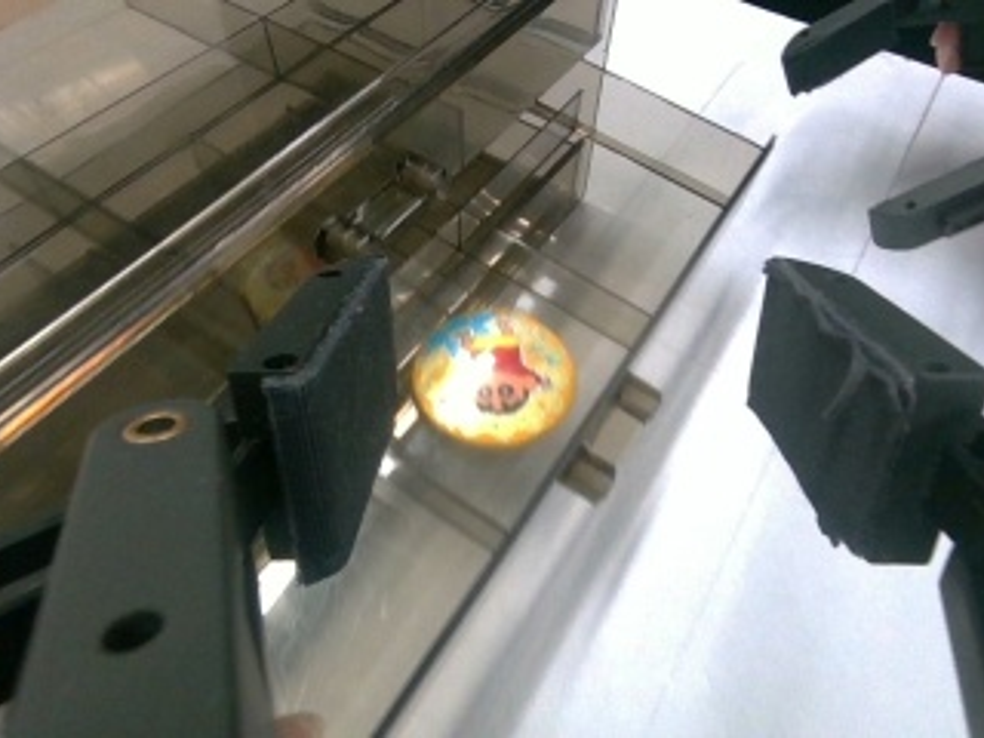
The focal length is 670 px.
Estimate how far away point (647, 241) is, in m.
0.268
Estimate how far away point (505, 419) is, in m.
0.173
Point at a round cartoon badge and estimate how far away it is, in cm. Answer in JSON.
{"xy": [493, 364], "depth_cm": 18.0}
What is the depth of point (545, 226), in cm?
25.9
